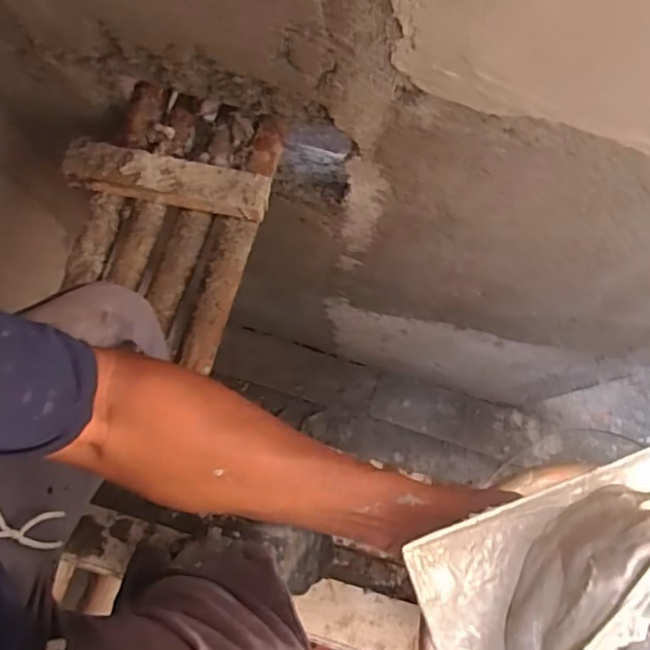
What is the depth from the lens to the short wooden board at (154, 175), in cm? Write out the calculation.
Edges: (63, 159), (268, 201)
True span across the line of sight ≈ 28.8 cm
Span in pixels = √((268 - 63)² + (201 - 159)²) = 209 px
Focal length ≈ 590 px
Distance = focal length · true span / span in pixels = 590 · 28.8 / 209 = 81.3 cm
